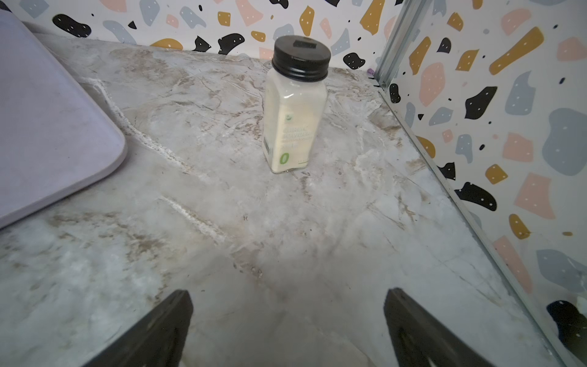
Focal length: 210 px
Can you tell how far pixel 390,99 is from the camera? Roughly is fine.
17 inches

i need the depth for pixel 215,127
Roughly is fine.
9 inches

Could you work out the distance between pixel 239,170 and pixel 233,318? Roughly is fine.
5 inches

Which object lies further away from the lens, pixel 128,339 or pixel 376,286?
pixel 376,286

